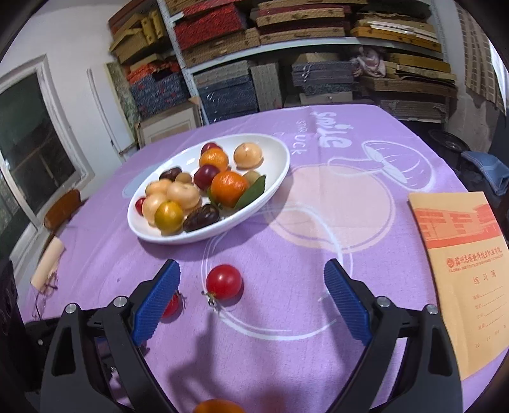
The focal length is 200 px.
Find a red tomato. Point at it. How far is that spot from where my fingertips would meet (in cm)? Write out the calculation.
Where the fingertips would meet: pixel (252, 263), depth: about 12.9 cm
Red tomato: pixel (223, 283), depth: about 14.8 cm
Ahead = object depth - fingertip depth = 14.8 - 12.9 = 1.9 cm
Right of the fingertips: about -2.3 cm
Down from the fingertips: about 2.3 cm
Straight-line distance = sqrt(ahead^2 + right^2 + down^2) = sqrt(1.9^2 + (-2.3)^2 + 2.3^2) = 3.8 cm
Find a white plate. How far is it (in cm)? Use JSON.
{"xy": [186, 162], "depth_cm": 36.4}
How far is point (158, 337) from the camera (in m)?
0.142
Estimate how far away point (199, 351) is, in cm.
12.8
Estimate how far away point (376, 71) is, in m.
0.846
